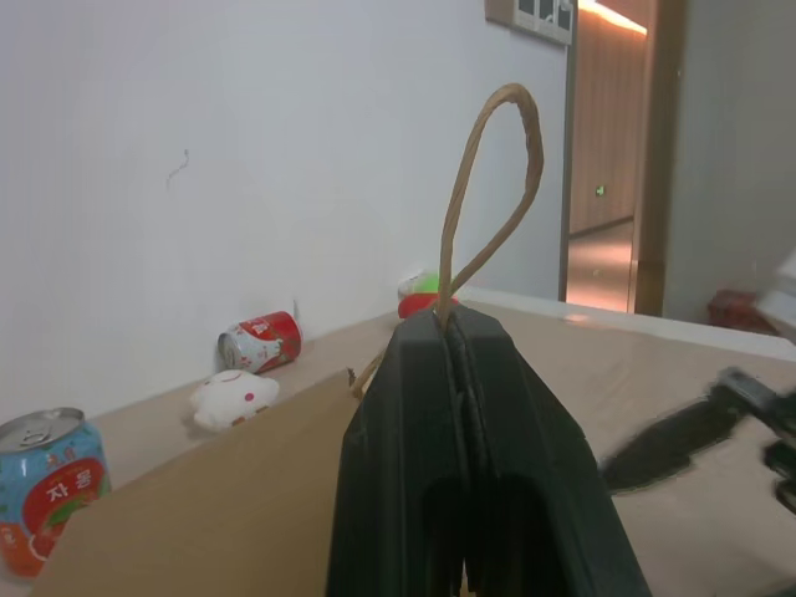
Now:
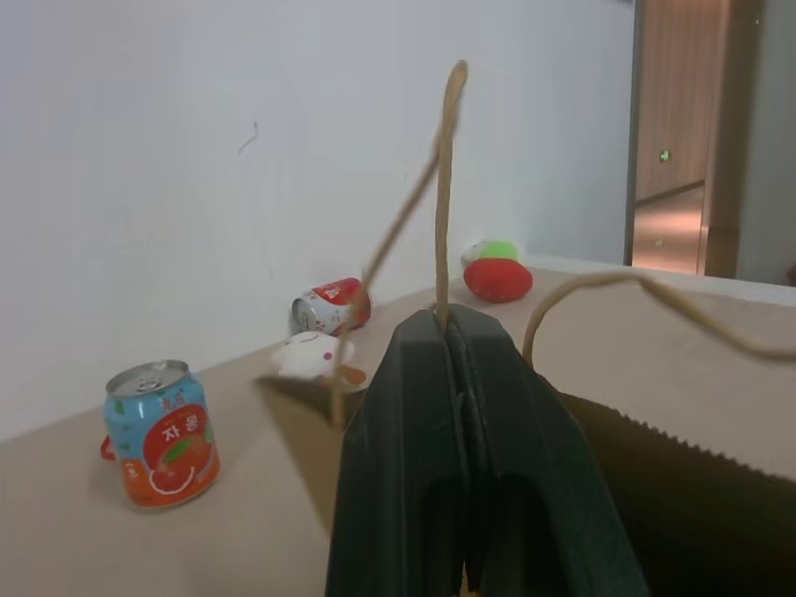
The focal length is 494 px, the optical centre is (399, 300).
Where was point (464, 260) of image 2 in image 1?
[400, 293]
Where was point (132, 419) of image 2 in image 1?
[11, 479]
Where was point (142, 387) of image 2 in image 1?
[26, 441]
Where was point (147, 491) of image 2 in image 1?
[26, 559]
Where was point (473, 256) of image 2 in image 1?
[409, 290]
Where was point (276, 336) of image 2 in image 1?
[198, 373]
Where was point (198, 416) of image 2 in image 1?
[92, 470]
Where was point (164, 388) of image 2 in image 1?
[53, 442]
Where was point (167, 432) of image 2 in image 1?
[52, 491]
